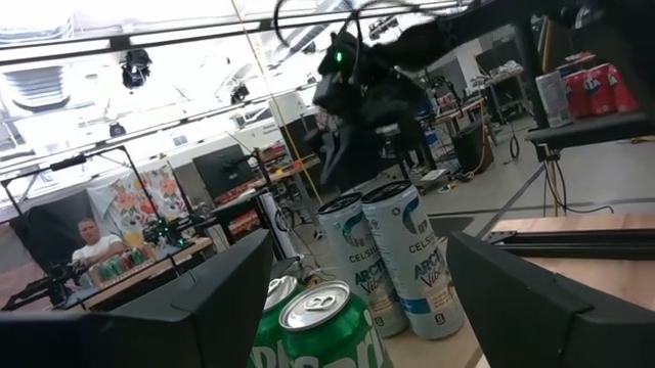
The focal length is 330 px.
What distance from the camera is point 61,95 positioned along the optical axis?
3.440 metres

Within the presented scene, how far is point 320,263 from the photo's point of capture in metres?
3.382

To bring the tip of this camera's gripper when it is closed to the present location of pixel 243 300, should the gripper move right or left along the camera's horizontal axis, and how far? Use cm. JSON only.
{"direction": "left", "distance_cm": 3.1}

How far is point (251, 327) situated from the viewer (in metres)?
0.086

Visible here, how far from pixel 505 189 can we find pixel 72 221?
4.640 meters

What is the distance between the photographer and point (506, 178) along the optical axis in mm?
3702

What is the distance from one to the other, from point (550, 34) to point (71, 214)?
4.430 m

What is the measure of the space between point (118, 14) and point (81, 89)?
1.438 metres

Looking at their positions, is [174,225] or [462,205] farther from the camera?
[462,205]

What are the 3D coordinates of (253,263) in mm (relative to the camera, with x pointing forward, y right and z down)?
(86, -20, 20)

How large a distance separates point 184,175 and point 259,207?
1.156 meters

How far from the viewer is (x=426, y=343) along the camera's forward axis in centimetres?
32.4

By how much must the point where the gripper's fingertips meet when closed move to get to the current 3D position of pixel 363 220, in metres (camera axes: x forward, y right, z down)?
(0.225, 0.023, 0.014)

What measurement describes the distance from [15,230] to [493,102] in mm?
6022

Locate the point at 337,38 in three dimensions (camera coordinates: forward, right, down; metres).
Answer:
(0.467, 0.010, -0.211)

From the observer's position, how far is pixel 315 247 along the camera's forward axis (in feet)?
12.661

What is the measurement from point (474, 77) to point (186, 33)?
3953 mm

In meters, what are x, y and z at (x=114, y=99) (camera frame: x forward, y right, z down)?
(4.042, -2.663, -1.076)

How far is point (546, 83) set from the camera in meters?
0.913

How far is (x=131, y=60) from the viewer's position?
3.806 metres

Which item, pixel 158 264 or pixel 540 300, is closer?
pixel 540 300

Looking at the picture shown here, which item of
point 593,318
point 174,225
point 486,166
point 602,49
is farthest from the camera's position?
point 486,166

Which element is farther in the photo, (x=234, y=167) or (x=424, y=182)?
(x=424, y=182)

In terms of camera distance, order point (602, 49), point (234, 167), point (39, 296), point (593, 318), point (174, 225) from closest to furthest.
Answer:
point (593, 318) → point (602, 49) → point (39, 296) → point (174, 225) → point (234, 167)

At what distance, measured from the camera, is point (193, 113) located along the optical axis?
4.579 metres

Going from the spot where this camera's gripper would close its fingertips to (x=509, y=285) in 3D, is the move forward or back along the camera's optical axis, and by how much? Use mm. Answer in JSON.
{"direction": "back", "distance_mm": 35}

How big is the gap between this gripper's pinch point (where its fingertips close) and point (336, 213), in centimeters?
23.2
